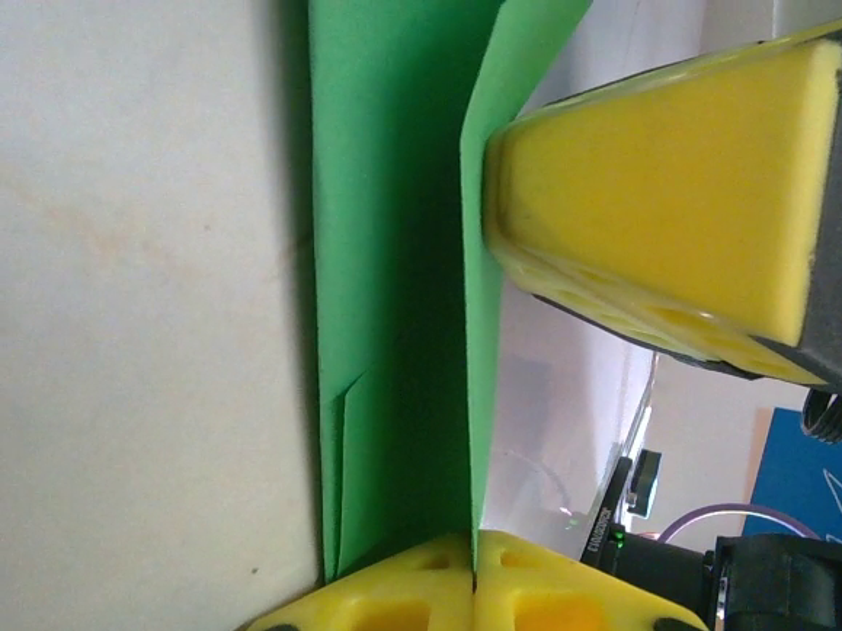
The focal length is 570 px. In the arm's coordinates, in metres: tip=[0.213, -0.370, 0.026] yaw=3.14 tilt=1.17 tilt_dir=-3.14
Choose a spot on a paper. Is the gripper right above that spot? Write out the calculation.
Paper: at (396, 64)
Spot straight below the gripper: (397, 536)
Error right in the image ≈ 0.002 m
Error up in the image ≈ 0.073 m
Image right, in the arm's axes = (cos(yaw), sin(yaw)) = (cos(3.14), sin(3.14)) = (-1.000, 0.002)
Image up, in the arm's axes = (-sin(yaw), cos(yaw)) = (-0.002, -1.000)
Move = error right × image right + error up × image up = 0.002 × (-1.000, 0.002) + 0.073 × (-0.002, -1.000) = (-0.002, -0.073) m
Target = tip + move = (0.213, -0.370) + (-0.002, -0.073) = (0.211, -0.443) m
Length of the move = √((-0.002)² + (-0.073)²) = 0.073 m
Lined up (within 0.02 m)? 0.073 ≥ 0.02, so no
